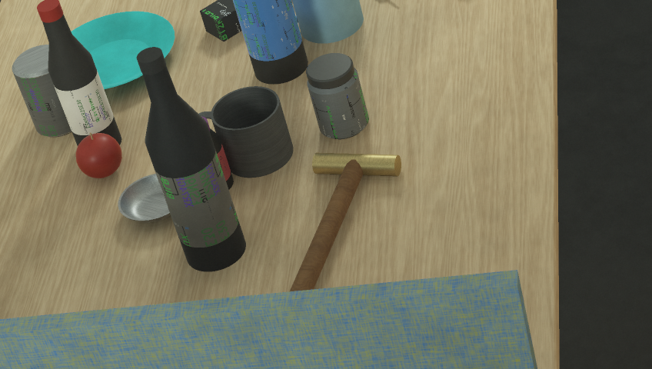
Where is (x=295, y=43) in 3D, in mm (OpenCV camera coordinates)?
(-41, -192, 2440)

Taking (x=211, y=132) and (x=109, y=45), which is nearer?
(x=211, y=132)

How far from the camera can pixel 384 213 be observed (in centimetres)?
220.1

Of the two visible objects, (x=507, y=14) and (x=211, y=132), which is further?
(x=507, y=14)

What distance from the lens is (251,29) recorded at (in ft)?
7.914

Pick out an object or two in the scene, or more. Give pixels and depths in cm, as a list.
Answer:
- jar [337, 96]: 228.4 cm

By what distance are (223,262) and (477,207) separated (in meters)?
0.315

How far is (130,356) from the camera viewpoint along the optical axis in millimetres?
1668

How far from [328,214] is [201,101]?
371mm

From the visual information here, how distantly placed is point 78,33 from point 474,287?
1.211m

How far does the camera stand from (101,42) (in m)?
2.631

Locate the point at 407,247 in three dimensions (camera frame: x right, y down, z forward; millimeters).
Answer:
(98, 76, 2142)

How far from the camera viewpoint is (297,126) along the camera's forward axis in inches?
93.60

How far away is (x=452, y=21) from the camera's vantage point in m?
2.488

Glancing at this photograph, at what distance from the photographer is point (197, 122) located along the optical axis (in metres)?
2.083

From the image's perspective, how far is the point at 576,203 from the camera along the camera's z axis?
3.498m

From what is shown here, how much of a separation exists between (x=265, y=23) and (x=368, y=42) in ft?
0.554

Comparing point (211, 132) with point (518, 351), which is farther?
point (211, 132)
